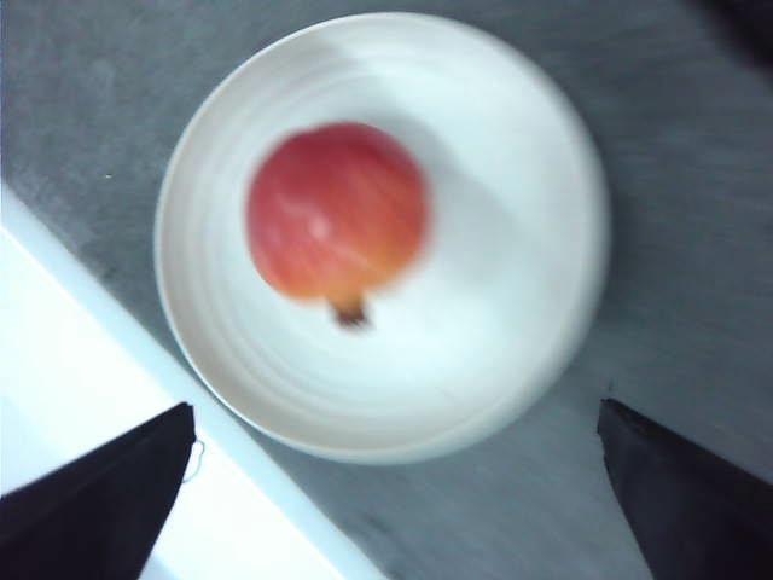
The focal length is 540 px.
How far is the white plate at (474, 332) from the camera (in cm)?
24.7
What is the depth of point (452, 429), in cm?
25.0
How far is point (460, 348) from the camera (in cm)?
26.0
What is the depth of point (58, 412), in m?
0.293
